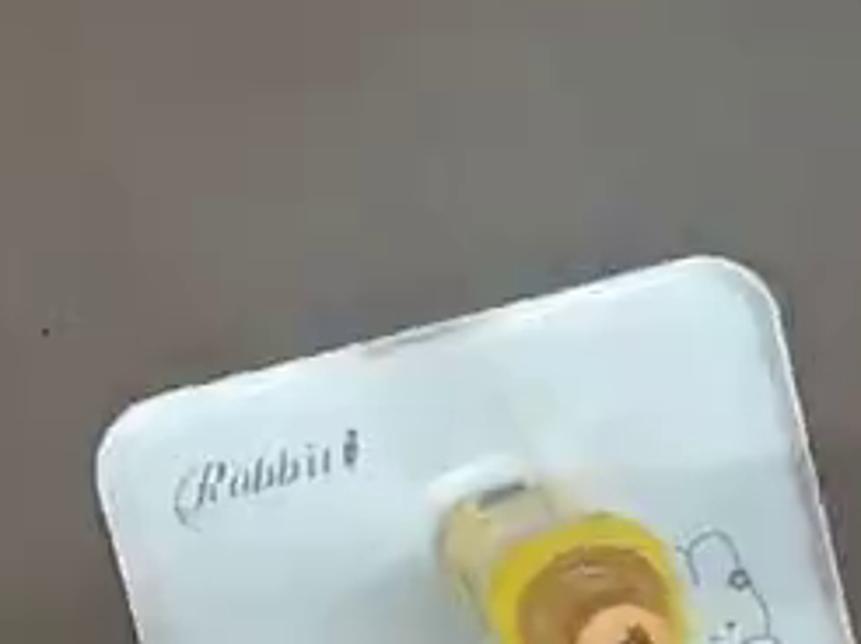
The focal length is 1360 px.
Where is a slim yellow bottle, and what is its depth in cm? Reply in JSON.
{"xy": [579, 596], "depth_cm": 41.3}
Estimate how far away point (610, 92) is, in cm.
58.8
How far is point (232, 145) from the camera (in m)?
0.595
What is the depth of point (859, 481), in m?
0.600
